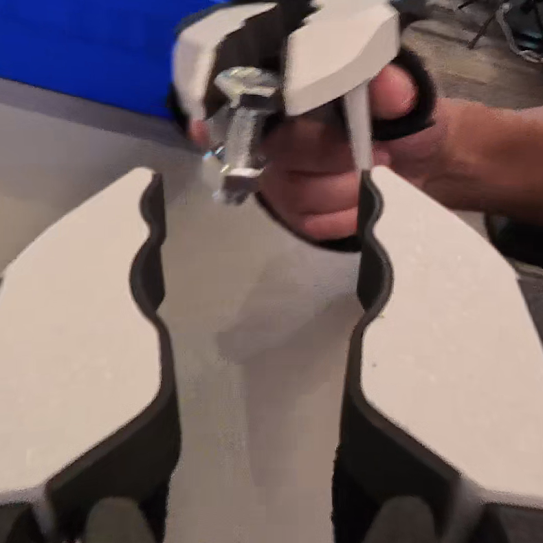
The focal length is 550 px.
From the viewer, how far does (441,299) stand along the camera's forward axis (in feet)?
0.290

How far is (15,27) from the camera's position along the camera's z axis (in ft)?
1.143

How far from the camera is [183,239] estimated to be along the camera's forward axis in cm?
32.2

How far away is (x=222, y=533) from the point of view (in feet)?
0.734

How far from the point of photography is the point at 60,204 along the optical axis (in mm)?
317

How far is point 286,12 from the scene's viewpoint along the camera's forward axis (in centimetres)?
21.1
